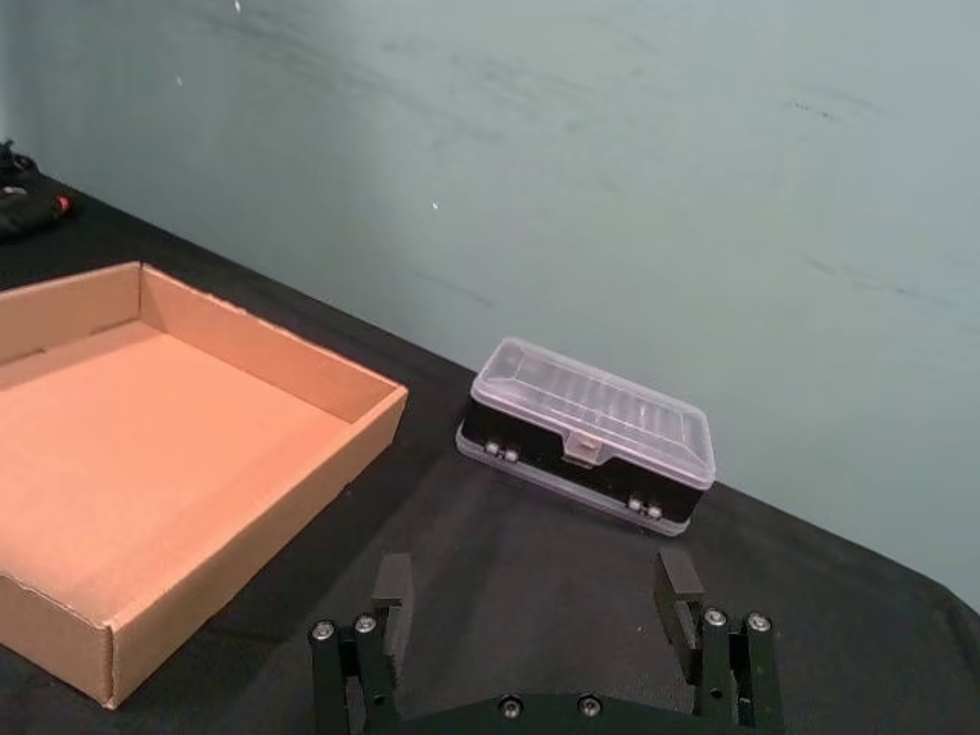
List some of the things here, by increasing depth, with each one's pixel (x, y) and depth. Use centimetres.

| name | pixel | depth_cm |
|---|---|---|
| brown cardboard box | [161, 440] | 31.0 |
| clear plastic storage box | [593, 435] | 35.8 |

